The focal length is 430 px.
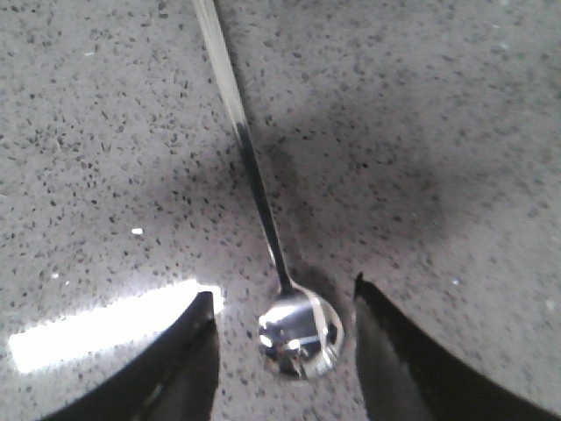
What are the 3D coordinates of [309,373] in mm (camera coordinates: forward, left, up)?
(194, -14, -77)

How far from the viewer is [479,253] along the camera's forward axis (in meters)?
0.198

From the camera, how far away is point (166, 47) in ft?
0.588

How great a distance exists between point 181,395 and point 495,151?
0.572 ft

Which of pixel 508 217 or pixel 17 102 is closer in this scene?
pixel 17 102

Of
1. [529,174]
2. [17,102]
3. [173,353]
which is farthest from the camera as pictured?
[529,174]

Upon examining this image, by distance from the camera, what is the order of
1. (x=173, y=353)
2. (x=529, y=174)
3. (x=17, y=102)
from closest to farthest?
(x=173, y=353)
(x=17, y=102)
(x=529, y=174)

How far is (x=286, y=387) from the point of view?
194mm

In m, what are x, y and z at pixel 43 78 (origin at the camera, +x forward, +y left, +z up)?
(0.176, 0.095, 0.049)

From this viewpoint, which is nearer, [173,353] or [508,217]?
[173,353]

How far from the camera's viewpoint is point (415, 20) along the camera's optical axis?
0.616 feet

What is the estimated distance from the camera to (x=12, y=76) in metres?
0.175

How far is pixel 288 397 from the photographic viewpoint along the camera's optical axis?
19.5 cm

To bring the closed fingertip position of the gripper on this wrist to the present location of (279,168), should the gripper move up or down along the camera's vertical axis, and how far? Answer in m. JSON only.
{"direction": "up", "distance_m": 0.046}

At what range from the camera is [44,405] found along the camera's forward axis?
0.609 ft

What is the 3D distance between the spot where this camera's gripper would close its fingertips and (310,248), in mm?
76

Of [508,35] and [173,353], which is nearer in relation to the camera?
[173,353]

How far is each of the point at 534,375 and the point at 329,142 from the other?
146 mm

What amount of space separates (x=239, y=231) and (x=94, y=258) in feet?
0.203

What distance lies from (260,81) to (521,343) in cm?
16.9

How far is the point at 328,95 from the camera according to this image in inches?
7.34

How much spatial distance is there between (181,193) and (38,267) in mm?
66

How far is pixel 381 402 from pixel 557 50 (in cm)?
18.4

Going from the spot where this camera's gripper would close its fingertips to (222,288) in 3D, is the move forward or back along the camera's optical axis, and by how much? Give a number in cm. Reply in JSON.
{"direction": "forward", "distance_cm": 7.2}

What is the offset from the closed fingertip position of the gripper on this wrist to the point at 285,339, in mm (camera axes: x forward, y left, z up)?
(75, 0, -30)

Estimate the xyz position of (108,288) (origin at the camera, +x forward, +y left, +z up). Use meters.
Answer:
(0.184, 0.072, -0.038)

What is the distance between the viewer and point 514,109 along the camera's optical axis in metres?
0.194
